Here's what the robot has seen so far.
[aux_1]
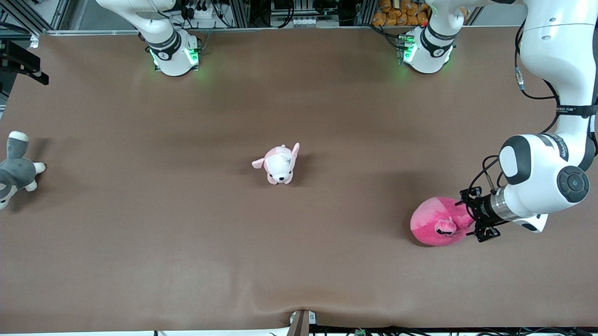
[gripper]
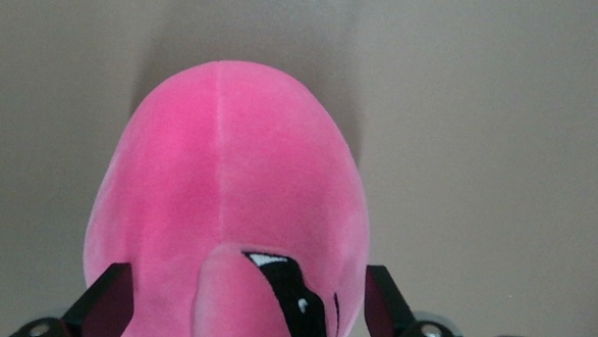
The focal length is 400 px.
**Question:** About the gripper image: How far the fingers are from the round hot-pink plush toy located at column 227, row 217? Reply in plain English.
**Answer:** 38 millimeters, roughly.

